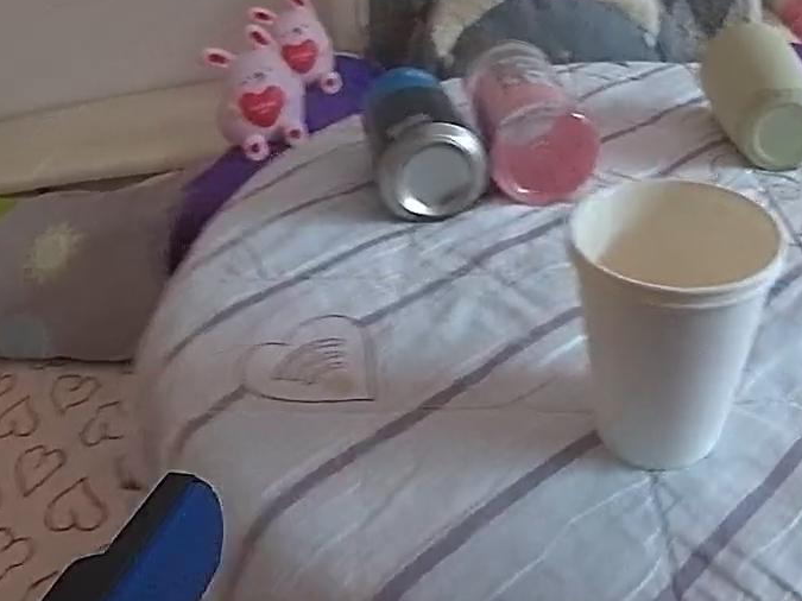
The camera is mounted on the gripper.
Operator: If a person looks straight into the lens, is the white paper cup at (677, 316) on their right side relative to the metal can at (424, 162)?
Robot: No
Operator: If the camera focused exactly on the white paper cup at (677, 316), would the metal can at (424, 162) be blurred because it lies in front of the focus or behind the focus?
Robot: Behind the focus
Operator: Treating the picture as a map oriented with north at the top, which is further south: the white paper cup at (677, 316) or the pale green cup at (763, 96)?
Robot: The white paper cup
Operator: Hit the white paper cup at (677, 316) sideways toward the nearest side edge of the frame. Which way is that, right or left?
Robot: Right
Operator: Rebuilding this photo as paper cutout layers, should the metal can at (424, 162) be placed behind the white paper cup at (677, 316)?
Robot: Yes
